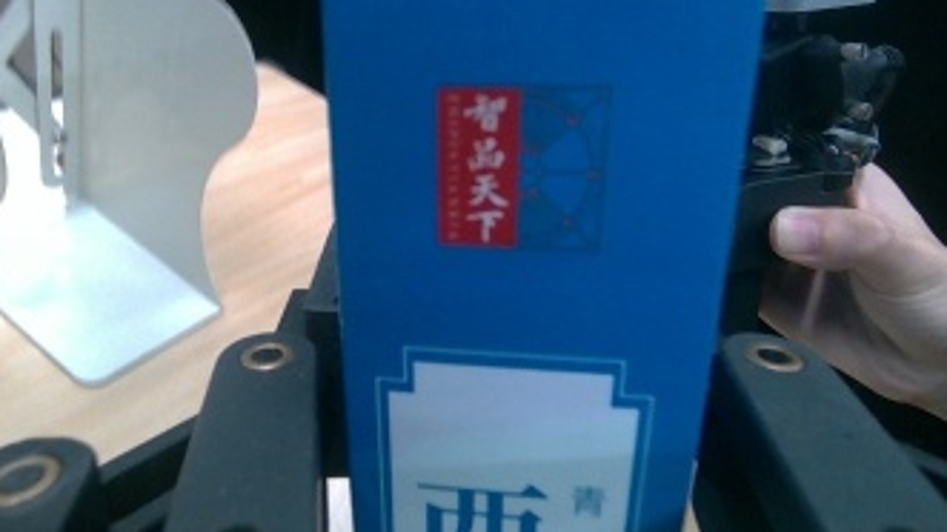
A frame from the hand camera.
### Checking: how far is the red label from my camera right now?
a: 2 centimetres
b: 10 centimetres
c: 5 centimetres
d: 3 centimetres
c

